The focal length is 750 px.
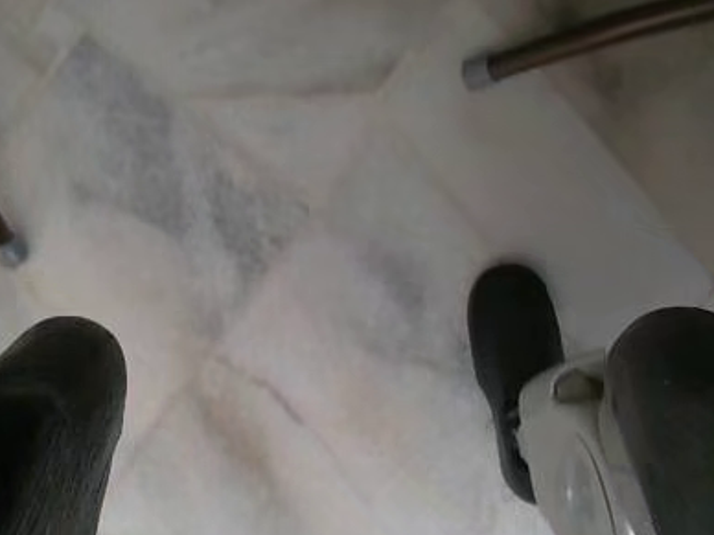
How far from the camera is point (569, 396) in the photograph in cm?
32.9

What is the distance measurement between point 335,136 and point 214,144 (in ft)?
0.331

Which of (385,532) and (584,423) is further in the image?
(385,532)

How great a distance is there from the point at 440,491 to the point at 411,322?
0.460 feet

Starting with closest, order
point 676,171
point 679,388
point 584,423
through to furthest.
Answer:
point 679,388 < point 584,423 < point 676,171

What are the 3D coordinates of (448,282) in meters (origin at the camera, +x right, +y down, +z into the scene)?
(0.072, 0.012, 0.610)

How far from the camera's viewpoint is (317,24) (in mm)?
620

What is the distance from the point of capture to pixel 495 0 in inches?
24.06

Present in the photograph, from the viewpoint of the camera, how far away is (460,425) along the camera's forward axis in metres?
0.606

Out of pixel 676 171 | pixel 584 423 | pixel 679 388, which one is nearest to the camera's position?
pixel 679 388

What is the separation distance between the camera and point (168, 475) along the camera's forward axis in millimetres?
625

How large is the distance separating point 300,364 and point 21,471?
55.4 centimetres

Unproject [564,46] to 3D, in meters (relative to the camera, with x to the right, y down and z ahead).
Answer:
(0.144, -0.154, 0.543)

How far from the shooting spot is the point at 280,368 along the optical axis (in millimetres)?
618

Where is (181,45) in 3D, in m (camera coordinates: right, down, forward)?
(-0.146, -0.184, 0.627)

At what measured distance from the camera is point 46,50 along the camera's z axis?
635 mm

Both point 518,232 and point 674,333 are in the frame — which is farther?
point 518,232

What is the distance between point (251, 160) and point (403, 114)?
0.129m

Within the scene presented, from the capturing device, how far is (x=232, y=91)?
2.047ft

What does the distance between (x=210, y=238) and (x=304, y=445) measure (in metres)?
0.190

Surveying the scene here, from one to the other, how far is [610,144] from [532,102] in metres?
0.069

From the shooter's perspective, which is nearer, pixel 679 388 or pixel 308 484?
pixel 679 388

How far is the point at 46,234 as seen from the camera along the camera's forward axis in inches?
24.93
